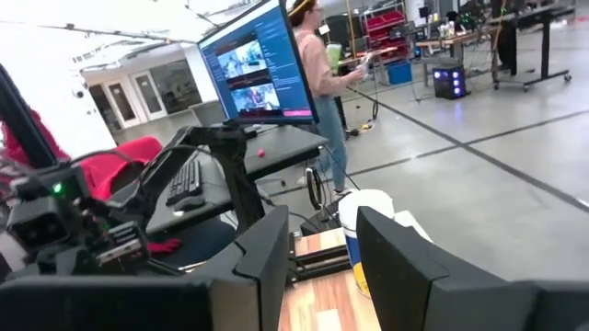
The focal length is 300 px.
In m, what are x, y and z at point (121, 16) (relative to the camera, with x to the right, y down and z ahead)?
(-2.669, -2.320, 4.558)

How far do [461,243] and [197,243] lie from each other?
165.1cm

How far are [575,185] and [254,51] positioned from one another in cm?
247.8

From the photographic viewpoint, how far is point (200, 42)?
55.59 inches

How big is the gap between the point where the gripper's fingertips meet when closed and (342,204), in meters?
0.52

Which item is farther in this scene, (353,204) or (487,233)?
(487,233)

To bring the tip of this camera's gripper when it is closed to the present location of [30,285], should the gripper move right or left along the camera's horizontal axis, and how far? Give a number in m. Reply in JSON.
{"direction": "left", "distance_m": 0.043}

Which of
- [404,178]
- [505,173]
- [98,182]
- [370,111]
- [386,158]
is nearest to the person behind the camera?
[98,182]

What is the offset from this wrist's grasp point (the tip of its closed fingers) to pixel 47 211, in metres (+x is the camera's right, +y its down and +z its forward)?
(-0.290, 0.032, 0.225)

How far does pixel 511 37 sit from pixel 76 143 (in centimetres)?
639.5

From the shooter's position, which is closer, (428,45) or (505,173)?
(505,173)

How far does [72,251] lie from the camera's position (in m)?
0.33

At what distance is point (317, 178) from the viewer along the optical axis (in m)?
1.77

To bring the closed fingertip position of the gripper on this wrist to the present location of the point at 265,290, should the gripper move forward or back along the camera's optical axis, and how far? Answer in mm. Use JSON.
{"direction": "back", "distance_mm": 42}

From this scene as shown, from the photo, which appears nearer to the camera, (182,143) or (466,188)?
(182,143)

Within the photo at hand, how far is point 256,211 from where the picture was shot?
0.68 meters

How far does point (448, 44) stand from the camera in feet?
16.07

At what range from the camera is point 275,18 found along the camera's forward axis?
3.080ft

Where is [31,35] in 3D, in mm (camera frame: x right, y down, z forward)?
(-3259, -1622, 3666)

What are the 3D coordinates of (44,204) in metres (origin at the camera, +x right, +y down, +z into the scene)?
(-0.290, 0.044, 0.342)

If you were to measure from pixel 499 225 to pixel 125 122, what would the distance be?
209.03 inches

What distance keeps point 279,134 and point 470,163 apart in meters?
2.19

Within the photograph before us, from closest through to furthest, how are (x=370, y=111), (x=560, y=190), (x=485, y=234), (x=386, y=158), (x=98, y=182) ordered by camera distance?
(x=98, y=182), (x=485, y=234), (x=560, y=190), (x=386, y=158), (x=370, y=111)

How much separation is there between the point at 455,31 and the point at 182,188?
5.40m

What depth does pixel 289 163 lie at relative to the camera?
1.22 m

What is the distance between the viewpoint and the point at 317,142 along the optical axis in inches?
49.09

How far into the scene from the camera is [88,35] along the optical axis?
175.58 inches
